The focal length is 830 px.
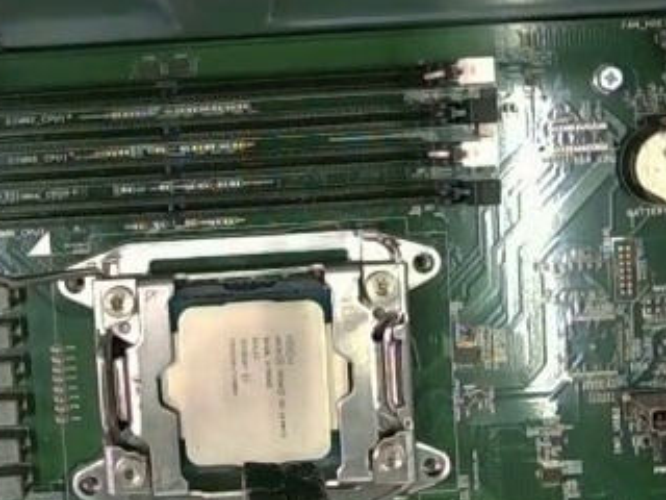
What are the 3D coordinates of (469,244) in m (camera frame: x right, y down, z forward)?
(0.036, -0.002, 0.229)

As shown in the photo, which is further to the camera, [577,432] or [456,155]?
[577,432]

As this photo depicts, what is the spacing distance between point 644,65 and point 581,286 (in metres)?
0.062

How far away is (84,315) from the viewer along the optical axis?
0.219 meters

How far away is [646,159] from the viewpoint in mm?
225

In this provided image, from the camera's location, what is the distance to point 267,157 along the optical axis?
21.8 cm

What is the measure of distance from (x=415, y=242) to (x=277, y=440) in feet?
0.209

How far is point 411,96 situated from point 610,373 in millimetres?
94

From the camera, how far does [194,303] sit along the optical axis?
21.6 centimetres

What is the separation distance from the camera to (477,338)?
23.2cm

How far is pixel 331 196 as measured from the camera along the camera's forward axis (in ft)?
0.725

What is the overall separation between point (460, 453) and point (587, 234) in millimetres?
69

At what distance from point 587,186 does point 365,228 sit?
6.1 centimetres

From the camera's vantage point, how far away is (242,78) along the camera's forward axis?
21.5 cm

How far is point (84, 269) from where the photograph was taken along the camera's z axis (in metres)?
0.215

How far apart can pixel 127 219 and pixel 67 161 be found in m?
0.022

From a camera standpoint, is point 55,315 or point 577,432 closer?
point 55,315

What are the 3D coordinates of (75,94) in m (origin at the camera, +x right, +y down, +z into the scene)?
(-0.068, -0.041, 0.211)

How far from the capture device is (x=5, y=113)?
0.209 metres

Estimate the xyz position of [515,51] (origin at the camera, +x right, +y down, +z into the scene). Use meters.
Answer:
(0.049, -0.054, 0.224)
